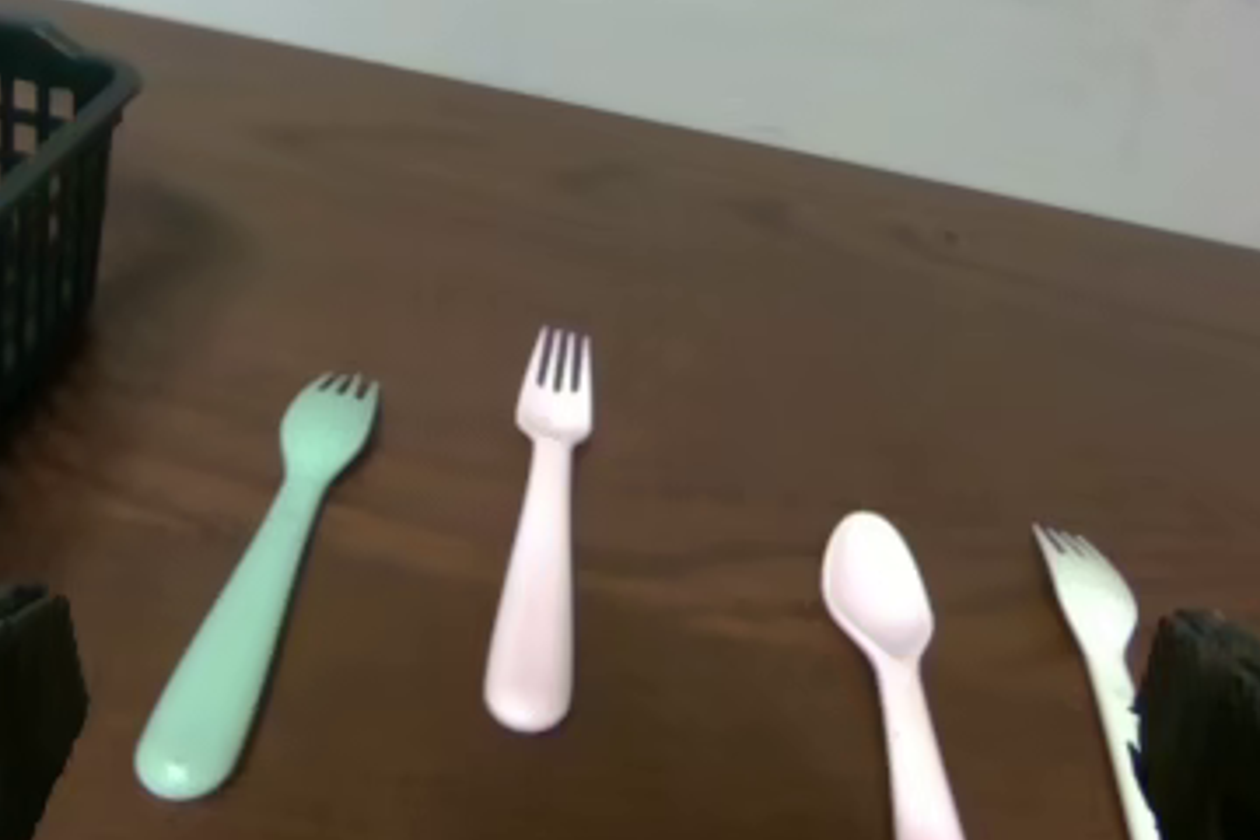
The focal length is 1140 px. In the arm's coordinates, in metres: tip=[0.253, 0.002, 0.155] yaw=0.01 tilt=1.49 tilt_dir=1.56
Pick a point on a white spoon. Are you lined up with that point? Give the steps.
White spoon: at (869, 575)
Where the gripper would land if lowered straight down: below the picture
Gap right in the picture ≈ 0.104 m
Gap up in the picture ≈ 0.186 m
Picture right, in the arm's axes = (cos(yaw), sin(yaw)) = (cos(0.01), sin(0.01)) = (1.000, 0.010)
Picture up, in the arm's axes = (-sin(yaw), cos(yaw)) = (-0.010, 1.000)
Move = gap right × picture right + gap up × picture up = 0.104 × (1.000, 0.010) + 0.186 × (-0.010, 1.000) = (0.102, 0.187) m
New position = tip + move = (0.253, 0.002) + (0.102, 0.187) = (0.355, 0.189) m
Length of the move = √(0.102² + 0.187²) = 0.213 m
Lined up (within 0.02 m)? 0.213 ≥ 0.02, so no
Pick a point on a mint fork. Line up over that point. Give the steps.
Mint fork: at (208, 701)
Where the gripper would land if lowered straight down: below the picture
Gap right in the picture ≈ -0.070 m
Gap up in the picture ≈ 0.115 m
Picture right, in the arm's axes = (cos(yaw), sin(yaw)) = (cos(0.01), sin(0.01)) = (1.000, 0.010)
Picture up, in the arm's axes = (-sin(yaw), cos(yaw)) = (-0.010, 1.000)
Move = gap right × picture right + gap up × picture up = -0.070 × (1.000, 0.010) + 0.115 × (-0.010, 1.000) = (-0.071, 0.114) m
New position = tip + move = (0.253, 0.002) + (-0.071, 0.114) = (0.182, 0.116) m
Length of the move = √((-0.071)² + 0.114²) = 0.134 m
Lined up before moving (within 0.02 m)? 0.134 ≥ 0.02, so no
